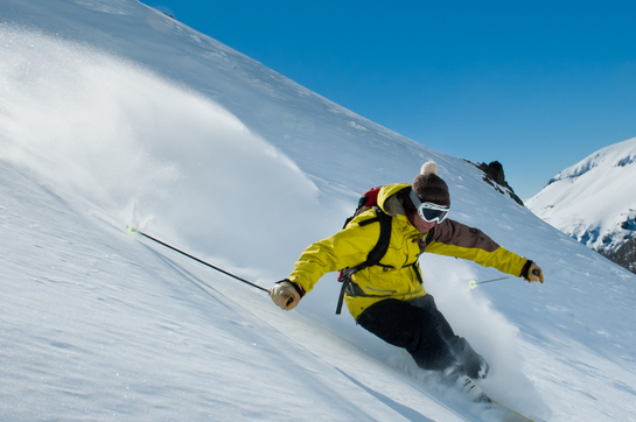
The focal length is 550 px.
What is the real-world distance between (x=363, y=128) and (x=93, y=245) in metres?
17.4

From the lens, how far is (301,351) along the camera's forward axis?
11.6 ft

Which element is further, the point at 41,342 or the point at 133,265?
the point at 133,265

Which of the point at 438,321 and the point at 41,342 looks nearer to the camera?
the point at 41,342

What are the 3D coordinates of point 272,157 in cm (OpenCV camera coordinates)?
(-76, -94, 1021)

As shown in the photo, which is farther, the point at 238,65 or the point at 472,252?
the point at 238,65

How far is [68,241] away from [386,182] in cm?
1095

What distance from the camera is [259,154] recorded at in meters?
10.0

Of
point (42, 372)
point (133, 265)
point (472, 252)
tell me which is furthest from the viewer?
point (472, 252)

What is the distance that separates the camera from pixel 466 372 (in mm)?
4291

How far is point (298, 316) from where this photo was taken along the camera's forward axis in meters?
5.02

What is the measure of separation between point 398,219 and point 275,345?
1635mm

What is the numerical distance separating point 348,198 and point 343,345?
634 centimetres

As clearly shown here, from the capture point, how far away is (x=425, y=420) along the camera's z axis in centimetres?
298

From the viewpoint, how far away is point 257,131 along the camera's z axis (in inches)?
549

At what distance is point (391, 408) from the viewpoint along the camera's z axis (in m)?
2.94

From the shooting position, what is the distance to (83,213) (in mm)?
5113

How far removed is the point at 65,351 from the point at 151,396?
0.37m

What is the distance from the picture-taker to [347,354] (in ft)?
13.6

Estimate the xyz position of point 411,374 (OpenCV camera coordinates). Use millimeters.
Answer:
(775, 1339, 4395)

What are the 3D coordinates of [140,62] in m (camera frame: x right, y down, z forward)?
(-5.09, -4.36, 17.38)

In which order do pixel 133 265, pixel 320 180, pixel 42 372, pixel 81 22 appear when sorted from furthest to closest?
1. pixel 81 22
2. pixel 320 180
3. pixel 133 265
4. pixel 42 372

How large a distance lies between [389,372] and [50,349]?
8.69ft
